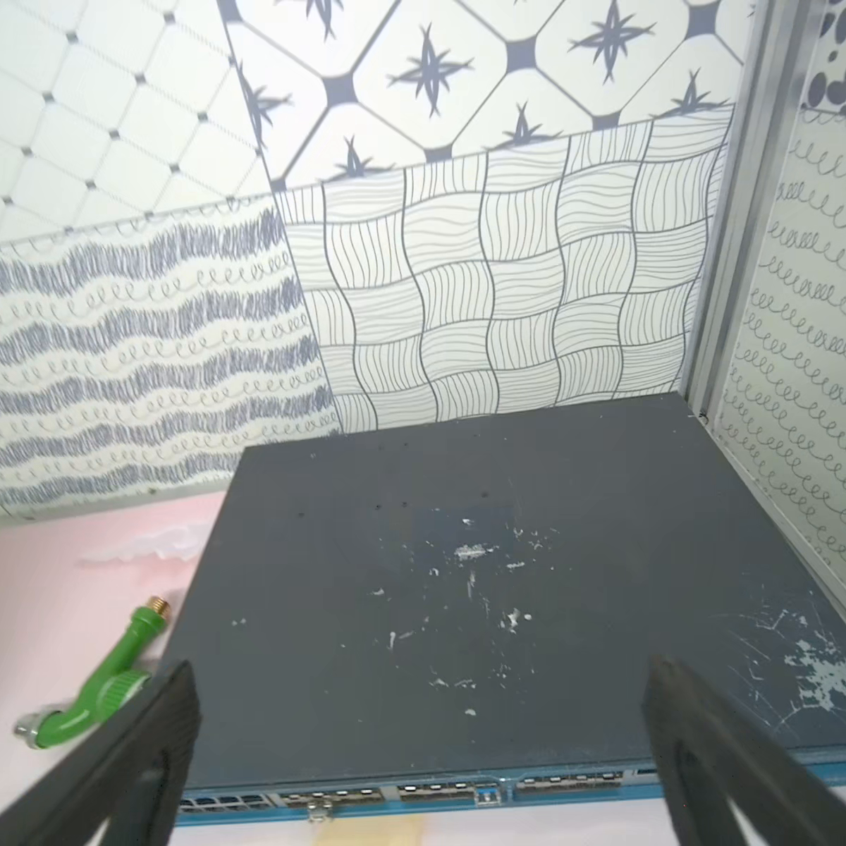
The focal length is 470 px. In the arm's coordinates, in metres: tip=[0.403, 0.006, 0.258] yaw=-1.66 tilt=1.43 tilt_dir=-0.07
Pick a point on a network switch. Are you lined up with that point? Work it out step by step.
Network switch: at (477, 586)
Going straight down, the gripper lands: below the image
Error right in the image ≈ 0.012 m
Error up in the image ≈ 0.166 m
Image right, in the arm's axes = (cos(yaw), sin(yaw)) = (cos(-1.66), sin(-1.66)) = (-0.089, -0.996)
Image up, in the arm's axes = (-sin(yaw), cos(yaw)) = (0.996, -0.089)
Move = error right × image right + error up × image up = 0.012 × (-0.089, -0.996) + 0.166 × (0.996, -0.089) = (0.164, -0.027) m
New position = tip + move = (0.403, 0.006) + (0.164, -0.027) = (0.567, -0.021) m
Distance to move = √(0.164² + (-0.027)²) = 0.166 m
Lined up (within 0.02 m)? 0.166 ≥ 0.02, so no
